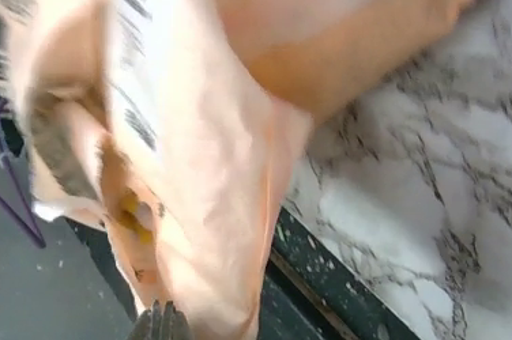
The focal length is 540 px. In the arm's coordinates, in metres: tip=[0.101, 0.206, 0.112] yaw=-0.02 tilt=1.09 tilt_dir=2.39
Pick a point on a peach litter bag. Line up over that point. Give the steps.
Peach litter bag: pixel (173, 55)
Spot straight below the gripper: (389, 260)
Gap right in the picture ≈ 0.012 m (measured in the arm's xy plane; from this camera angle, the point appears left of the landing spot)
Gap up in the picture ≈ 0.067 m
Picture right, in the arm's axes = (cos(yaw), sin(yaw)) = (cos(-0.02), sin(-0.02)) = (1.000, -0.020)
Picture up, in the arm's axes = (-sin(yaw), cos(yaw)) = (0.020, 1.000)
Move = gap right × picture right + gap up × picture up = 0.012 × (1.000, -0.020) + 0.067 × (0.020, 1.000) = (0.013, 0.067) m
New position = tip + move = (0.101, 0.206) + (0.013, 0.067) = (0.114, 0.273) m
Length of the move = √(0.013² + 0.067²) = 0.068 m
Lined up before moving (within 0.02 m)? 0.068 ≥ 0.02, so no
